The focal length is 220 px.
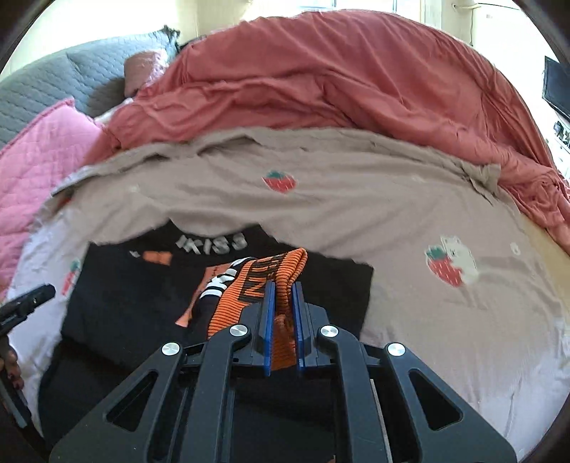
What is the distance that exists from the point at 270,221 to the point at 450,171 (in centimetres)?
43.6

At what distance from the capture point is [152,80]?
28.78 inches

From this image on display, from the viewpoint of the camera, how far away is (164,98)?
443mm

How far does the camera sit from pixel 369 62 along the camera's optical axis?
38.8cm

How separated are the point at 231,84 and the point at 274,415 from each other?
602mm

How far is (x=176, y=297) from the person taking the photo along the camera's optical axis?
0.682ft

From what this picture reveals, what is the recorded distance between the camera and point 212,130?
0.452 m

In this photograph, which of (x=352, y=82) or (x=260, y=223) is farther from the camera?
(x=352, y=82)

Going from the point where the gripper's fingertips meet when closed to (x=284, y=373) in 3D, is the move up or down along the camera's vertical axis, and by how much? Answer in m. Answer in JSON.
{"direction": "down", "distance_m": 0.087}

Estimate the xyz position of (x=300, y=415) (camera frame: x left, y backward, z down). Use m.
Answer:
(-0.015, -0.139, 0.154)

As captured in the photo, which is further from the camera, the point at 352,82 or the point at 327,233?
the point at 352,82

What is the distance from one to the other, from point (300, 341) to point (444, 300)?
0.238 m

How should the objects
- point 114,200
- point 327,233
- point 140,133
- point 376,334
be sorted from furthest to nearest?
point 140,133, point 114,200, point 327,233, point 376,334

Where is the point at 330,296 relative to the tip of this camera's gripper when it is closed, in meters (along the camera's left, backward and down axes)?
(-0.047, -0.083, 0.026)

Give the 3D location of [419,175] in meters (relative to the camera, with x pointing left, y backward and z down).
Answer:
(-0.285, -0.383, -0.124)

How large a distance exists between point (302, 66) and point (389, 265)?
46.2 cm

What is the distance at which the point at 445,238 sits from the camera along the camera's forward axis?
269 millimetres

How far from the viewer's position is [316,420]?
135 mm

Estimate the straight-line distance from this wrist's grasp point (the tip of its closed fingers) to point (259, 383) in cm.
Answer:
10.1

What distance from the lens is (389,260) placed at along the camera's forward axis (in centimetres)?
25.4

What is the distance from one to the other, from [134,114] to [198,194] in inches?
16.17

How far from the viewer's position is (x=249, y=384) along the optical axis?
0.159 meters

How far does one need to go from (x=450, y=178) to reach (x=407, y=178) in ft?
0.427

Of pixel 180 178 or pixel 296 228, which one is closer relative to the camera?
pixel 296 228

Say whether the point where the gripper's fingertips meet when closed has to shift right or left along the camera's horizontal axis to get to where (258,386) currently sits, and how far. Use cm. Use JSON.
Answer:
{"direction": "left", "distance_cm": 2.3}

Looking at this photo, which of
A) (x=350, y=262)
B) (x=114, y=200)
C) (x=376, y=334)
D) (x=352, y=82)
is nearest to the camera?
(x=376, y=334)

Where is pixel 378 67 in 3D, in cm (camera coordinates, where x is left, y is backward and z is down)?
(-23.9, -38.8, -41.8)
